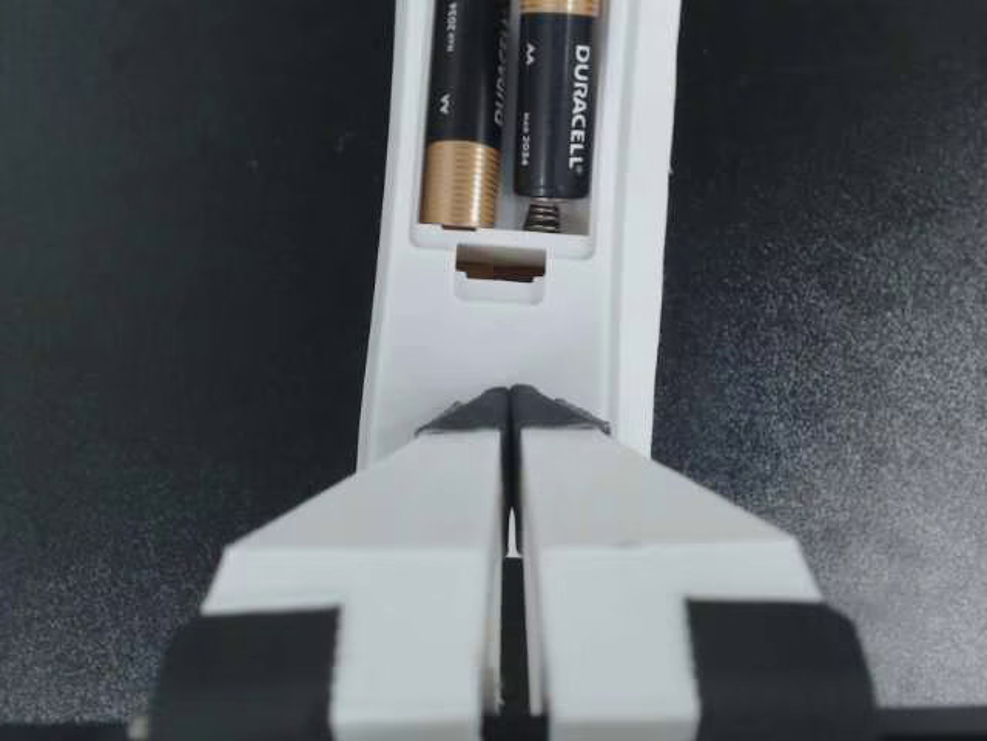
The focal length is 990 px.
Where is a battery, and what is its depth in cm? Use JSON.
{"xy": [468, 85], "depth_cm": 16.9}
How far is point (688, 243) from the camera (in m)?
0.191
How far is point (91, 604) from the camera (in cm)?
18.4
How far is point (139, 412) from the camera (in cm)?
18.6
